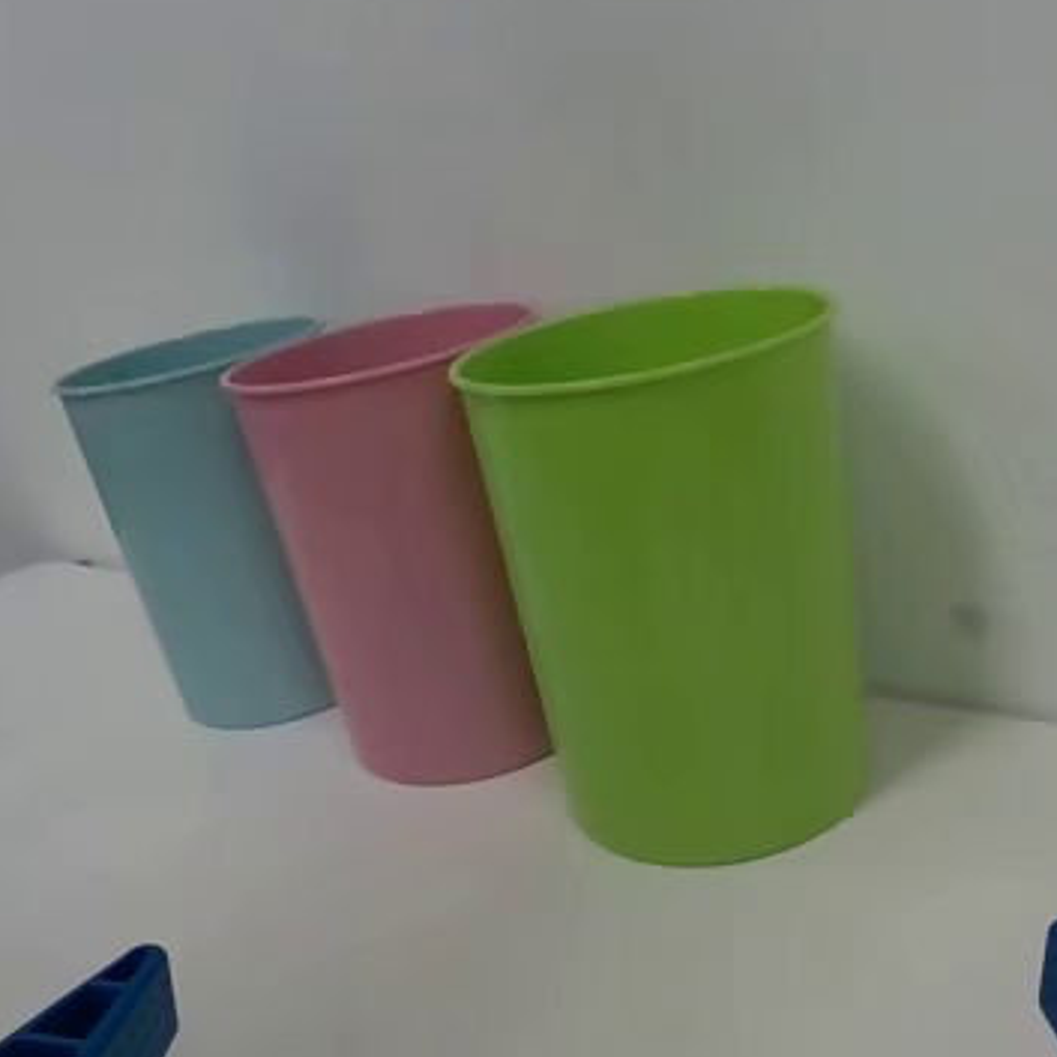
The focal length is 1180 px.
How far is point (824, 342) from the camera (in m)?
0.467
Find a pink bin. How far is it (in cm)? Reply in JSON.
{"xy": [402, 546], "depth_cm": 57.8}
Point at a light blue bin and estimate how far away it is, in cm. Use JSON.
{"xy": [193, 522], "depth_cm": 68.4}
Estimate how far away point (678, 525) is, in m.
0.461
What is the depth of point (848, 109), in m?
0.511
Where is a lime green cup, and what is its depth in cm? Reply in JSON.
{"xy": [681, 564], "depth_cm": 46.9}
